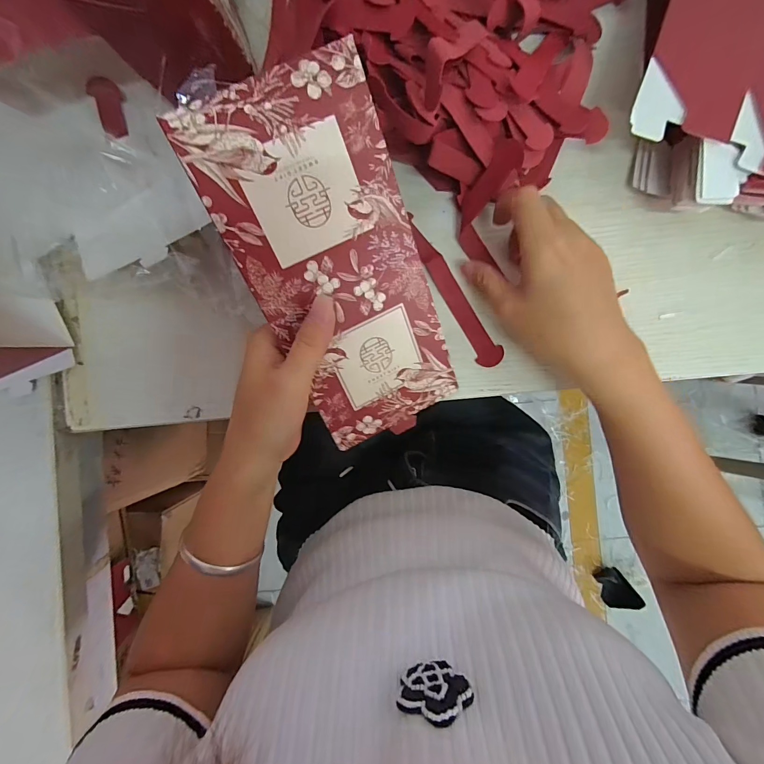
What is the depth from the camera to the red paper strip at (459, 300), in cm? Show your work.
Opposite edges: (408, 216), (502, 359)
True size across the view ≈ 13.0 cm
Size in pixels = sqrt((502 - 408)^2 + (359 - 216)^2) = 171 px
Focal length ≈ 370 px
Distance = focal length * true size / size in pixels = 370 * 13.0 / 171 = 28.1 cm
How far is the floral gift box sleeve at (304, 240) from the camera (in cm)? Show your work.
Opposite edges: (252, 77), (401, 432)
True size across the view ≈ 23.2 cm
Size in pixels = sqrt((401 - 252)^2 + (432 - 77)^2) = 385 px
Distance = focal length * true size / size in pixels = 370 * 23.2 / 385 = 22.3 cm
